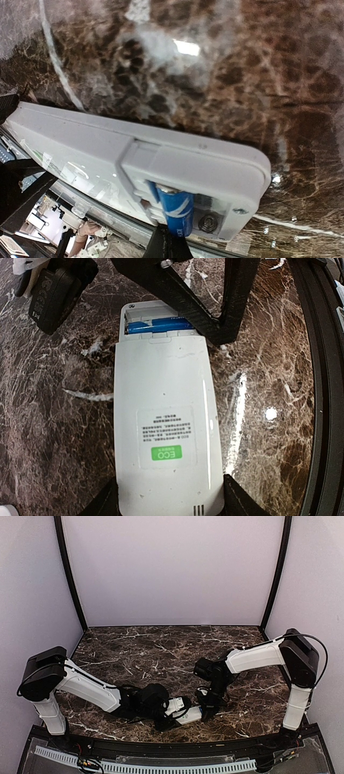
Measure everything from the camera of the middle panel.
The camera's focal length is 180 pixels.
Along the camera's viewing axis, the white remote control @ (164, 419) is 91 mm out.
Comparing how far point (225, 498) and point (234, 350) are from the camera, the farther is point (234, 350).
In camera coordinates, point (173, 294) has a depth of 80 mm.
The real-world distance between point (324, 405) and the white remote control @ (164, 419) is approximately 125 mm.
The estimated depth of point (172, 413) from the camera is 92 mm.
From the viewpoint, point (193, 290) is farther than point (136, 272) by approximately 72 mm.
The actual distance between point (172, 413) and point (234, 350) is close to 66 mm.
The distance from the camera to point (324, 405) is 106 mm.
